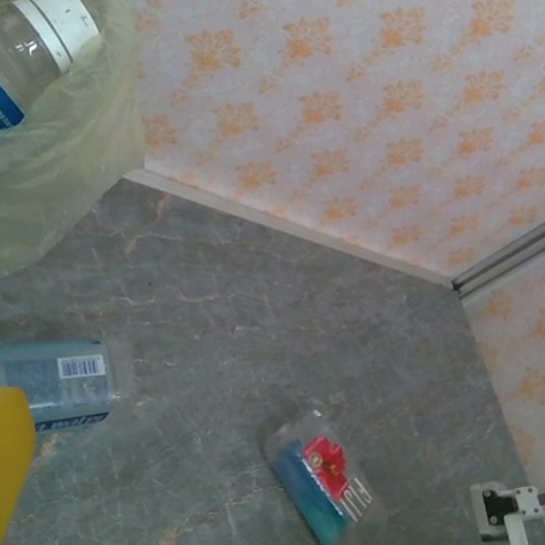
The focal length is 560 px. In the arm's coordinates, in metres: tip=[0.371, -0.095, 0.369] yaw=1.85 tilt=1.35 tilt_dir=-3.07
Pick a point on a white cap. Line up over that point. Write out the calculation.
White cap: pixel (60, 17)
Where the gripper would land: below the image
Gap right in the image ≈ -0.068 m
Gap up in the image ≈ 0.155 m
Image right, in the arm's axes = (cos(yaw), sin(yaw)) = (cos(1.85), sin(1.85)) = (-0.276, 0.961)
Image up, in the arm's axes = (-sin(yaw), cos(yaw)) = (-0.961, -0.276)
Move = gap right × image right + gap up × image up = -0.068 × (-0.276, 0.961) + 0.155 × (-0.961, -0.276) = (-0.130, -0.108) m
Target = tip + move = (0.371, -0.095) + (-0.130, -0.108) = (0.241, -0.203) m
Length of the move = √((-0.130)² + (-0.108)²) = 0.169 m
Lined up already (within 0.02 m)? 0.169 ≥ 0.02, so no
